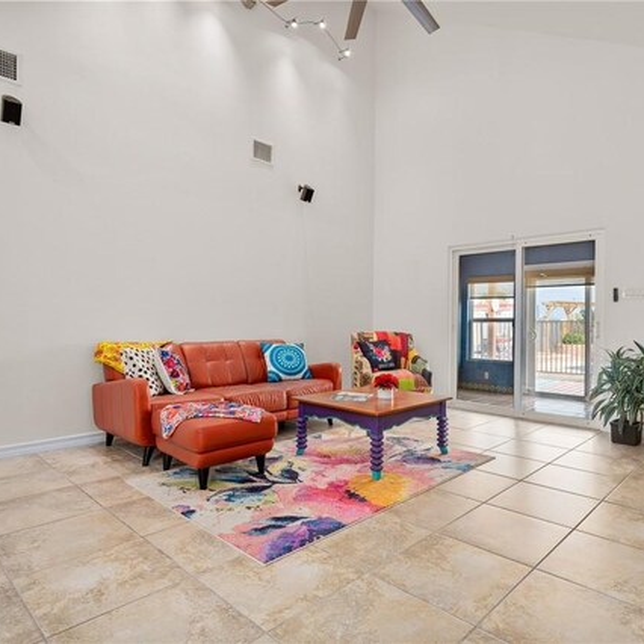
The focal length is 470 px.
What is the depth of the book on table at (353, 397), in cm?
385.8
